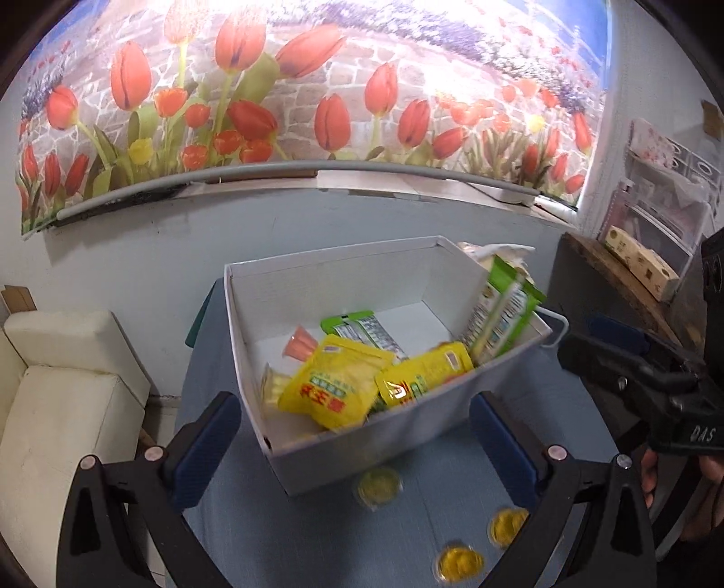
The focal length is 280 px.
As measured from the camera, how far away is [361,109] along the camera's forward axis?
364 mm

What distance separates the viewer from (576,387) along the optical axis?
1.075 feet

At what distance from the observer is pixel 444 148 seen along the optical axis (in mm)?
442

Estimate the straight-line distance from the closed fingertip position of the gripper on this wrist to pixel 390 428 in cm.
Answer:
6.4

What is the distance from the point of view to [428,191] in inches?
20.84

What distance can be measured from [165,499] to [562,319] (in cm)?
47.6

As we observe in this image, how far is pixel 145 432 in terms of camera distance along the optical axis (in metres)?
0.644

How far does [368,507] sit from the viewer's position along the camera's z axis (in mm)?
208

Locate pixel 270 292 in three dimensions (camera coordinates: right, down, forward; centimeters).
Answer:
(-9.8, -2.3, 30.6)

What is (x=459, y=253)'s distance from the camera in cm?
34.6

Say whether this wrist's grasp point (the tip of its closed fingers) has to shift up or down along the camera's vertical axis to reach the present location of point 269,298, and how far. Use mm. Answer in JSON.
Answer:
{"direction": "up", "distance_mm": 51}

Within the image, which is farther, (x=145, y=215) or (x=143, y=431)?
(x=143, y=431)

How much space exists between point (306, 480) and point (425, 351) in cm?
22.7

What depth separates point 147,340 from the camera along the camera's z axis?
603 mm

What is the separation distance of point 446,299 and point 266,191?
357mm

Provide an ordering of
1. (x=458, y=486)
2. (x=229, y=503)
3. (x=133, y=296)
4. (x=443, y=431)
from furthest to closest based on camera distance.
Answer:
(x=133, y=296)
(x=443, y=431)
(x=458, y=486)
(x=229, y=503)

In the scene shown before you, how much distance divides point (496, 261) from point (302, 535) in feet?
1.116

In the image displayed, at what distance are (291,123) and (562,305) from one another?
985 mm

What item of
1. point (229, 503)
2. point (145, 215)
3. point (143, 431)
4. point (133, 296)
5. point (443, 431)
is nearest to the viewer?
point (229, 503)

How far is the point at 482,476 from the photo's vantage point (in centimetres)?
23.3

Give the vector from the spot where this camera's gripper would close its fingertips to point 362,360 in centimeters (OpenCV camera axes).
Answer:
(0.6, 1.8, 17.5)

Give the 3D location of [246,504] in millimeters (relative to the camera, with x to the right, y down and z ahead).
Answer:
(-100, 173, 194)

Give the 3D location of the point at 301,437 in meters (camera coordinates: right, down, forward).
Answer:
(-0.055, 0.122, 0.251)

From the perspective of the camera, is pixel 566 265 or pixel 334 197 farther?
pixel 566 265

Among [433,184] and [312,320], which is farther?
[433,184]

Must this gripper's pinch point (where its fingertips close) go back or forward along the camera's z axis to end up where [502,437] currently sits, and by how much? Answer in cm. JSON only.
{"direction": "back", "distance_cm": 5.4}

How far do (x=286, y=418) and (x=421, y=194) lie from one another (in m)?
0.461
